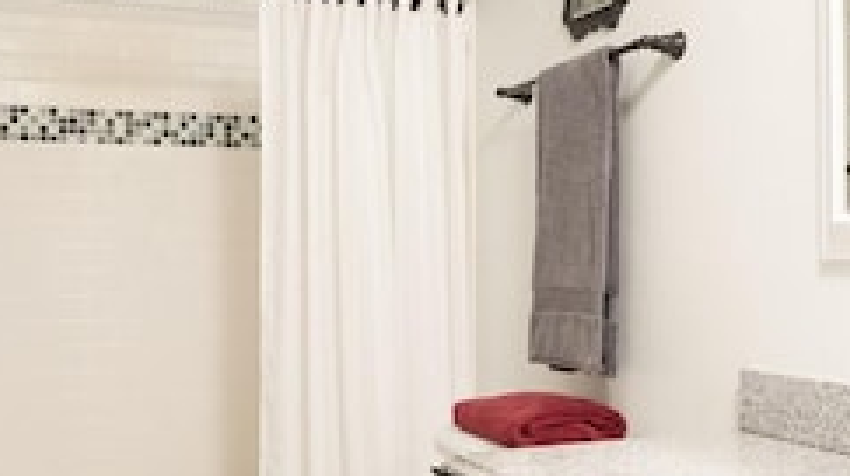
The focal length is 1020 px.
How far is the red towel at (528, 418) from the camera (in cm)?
202.0
